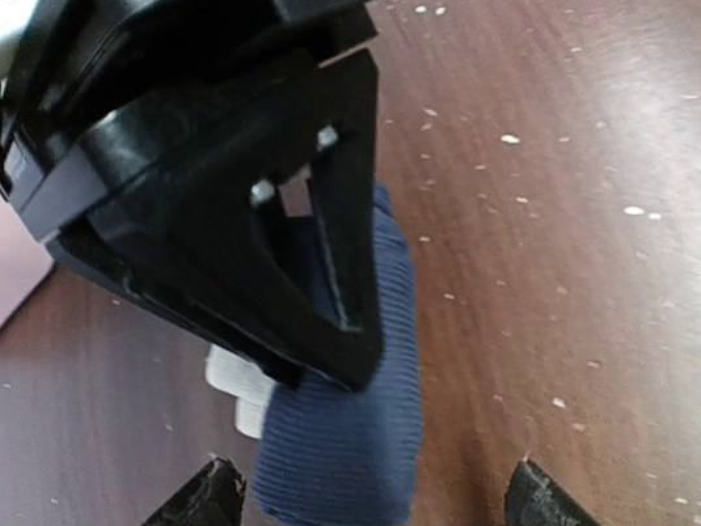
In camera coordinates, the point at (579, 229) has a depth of 0.13 m.
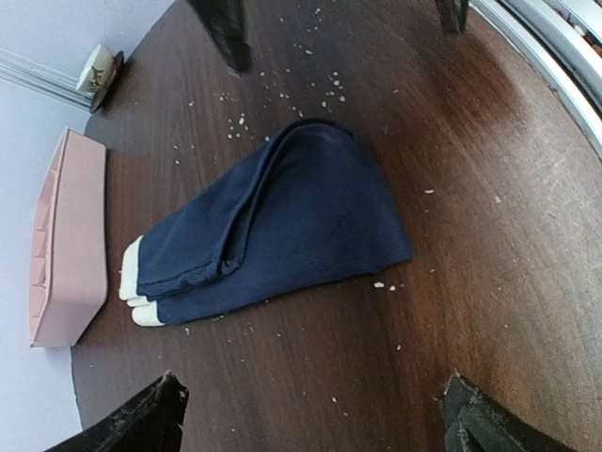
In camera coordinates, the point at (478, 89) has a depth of 0.14 m.
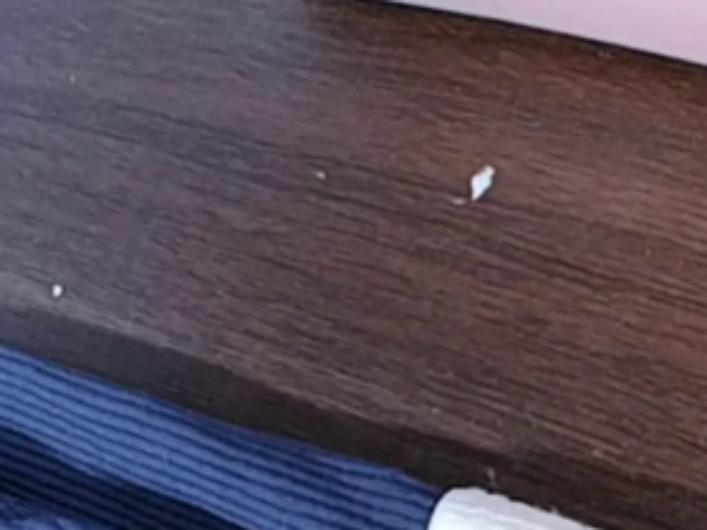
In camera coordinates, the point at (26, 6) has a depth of 0.18 m.
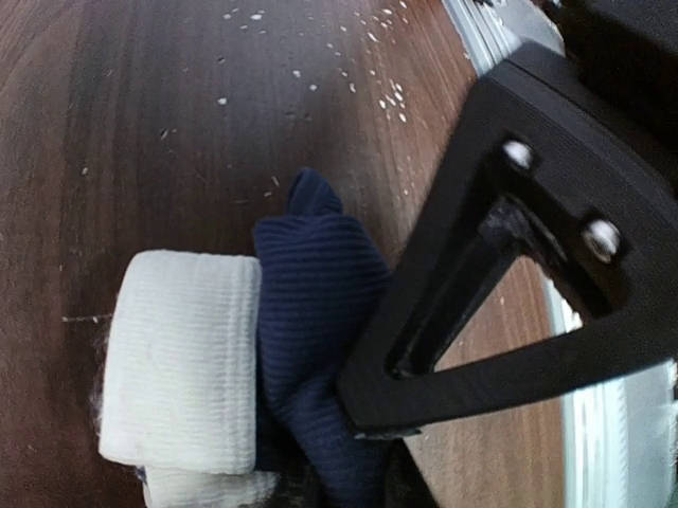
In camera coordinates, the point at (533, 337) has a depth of 0.19 m.
